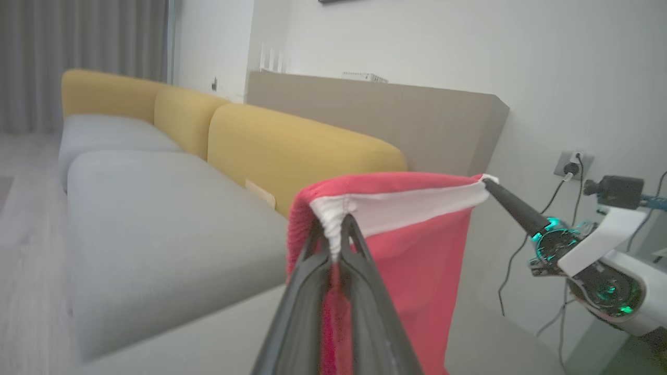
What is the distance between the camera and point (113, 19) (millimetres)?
2504 millimetres
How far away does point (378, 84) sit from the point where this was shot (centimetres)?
103.6 centimetres
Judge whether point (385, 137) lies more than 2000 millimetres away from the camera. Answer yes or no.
no
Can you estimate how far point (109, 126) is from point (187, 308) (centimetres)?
179.5 centimetres
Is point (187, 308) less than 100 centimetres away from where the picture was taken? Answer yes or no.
yes
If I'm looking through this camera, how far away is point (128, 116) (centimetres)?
215.6 centimetres
